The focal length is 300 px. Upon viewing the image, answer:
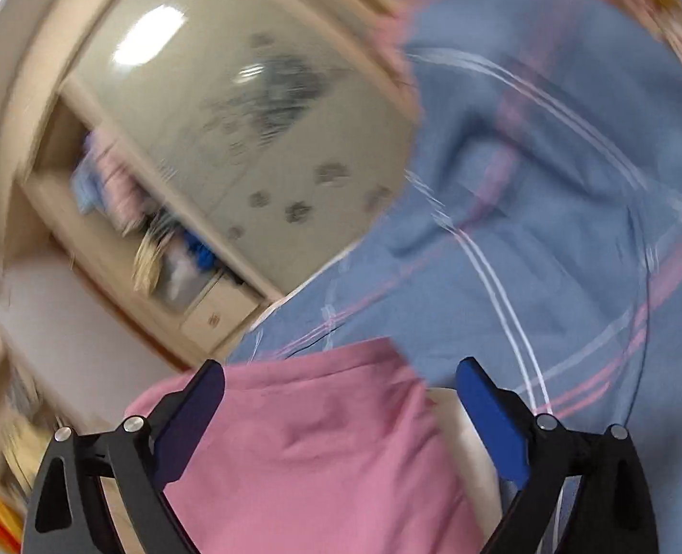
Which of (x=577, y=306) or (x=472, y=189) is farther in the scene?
(x=472, y=189)

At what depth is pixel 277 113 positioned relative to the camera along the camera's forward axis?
0.761m

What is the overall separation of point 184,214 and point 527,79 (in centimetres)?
98.2

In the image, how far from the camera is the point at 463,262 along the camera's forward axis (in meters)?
0.374

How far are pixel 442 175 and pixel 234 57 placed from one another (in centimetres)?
71.8

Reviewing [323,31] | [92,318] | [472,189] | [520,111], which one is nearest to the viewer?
[520,111]

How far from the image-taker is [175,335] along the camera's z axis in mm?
1148

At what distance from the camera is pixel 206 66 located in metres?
0.670

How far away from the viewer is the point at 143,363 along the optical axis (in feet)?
5.680

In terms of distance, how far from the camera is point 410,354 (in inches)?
12.99

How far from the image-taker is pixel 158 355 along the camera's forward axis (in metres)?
1.876

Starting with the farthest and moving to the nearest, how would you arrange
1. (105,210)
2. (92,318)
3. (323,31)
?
(92,318) > (105,210) > (323,31)

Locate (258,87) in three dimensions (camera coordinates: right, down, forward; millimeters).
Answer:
(-242, -557, 719)

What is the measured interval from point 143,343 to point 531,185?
2373mm

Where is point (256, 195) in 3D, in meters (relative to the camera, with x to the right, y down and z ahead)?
(-0.263, -0.256, 0.878)

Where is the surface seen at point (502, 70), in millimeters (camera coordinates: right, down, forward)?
(202, -260, 263)

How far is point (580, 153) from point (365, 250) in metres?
0.478

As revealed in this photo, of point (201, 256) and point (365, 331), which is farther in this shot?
point (201, 256)

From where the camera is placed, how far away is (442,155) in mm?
446

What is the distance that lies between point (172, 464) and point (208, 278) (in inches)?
45.10

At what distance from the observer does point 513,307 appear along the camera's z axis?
0.262 metres

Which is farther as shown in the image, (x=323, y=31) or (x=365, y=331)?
(x=323, y=31)

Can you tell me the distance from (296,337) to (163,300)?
0.903 meters
